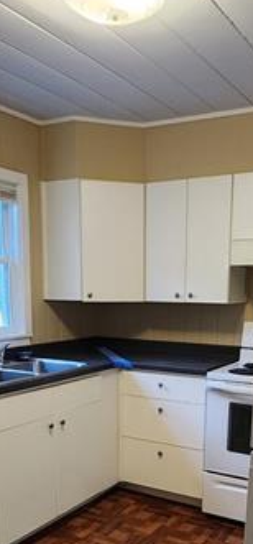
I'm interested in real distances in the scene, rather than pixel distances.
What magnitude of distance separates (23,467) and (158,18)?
203cm

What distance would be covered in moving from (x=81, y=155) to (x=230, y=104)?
0.93 metres

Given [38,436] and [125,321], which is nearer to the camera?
[38,436]

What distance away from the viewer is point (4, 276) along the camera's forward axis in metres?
3.40

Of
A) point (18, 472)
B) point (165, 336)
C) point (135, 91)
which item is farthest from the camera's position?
point (165, 336)

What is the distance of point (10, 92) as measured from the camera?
312 centimetres

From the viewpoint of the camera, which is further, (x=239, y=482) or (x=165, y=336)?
(x=165, y=336)

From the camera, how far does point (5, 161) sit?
337cm

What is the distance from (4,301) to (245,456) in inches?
69.5

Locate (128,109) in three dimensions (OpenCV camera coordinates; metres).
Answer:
(0.02, -0.90, 3.39)

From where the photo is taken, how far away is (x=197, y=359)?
3.41m

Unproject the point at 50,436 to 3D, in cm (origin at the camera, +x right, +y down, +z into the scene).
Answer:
(-41, 89, 271)

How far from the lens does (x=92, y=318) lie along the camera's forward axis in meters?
3.98

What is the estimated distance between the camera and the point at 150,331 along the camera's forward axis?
3774 mm

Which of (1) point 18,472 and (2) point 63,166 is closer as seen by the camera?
(1) point 18,472

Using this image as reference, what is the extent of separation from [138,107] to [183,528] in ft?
8.04

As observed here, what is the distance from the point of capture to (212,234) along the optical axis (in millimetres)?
3293

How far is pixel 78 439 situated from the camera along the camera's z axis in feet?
9.58

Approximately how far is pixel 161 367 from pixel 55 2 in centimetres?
186

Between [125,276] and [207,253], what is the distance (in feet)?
1.83

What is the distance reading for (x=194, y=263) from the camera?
10.9 ft

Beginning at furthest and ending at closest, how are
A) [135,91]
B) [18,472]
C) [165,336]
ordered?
[165,336]
[135,91]
[18,472]

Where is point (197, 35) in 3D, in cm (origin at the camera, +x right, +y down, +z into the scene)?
(29, -90, 238)
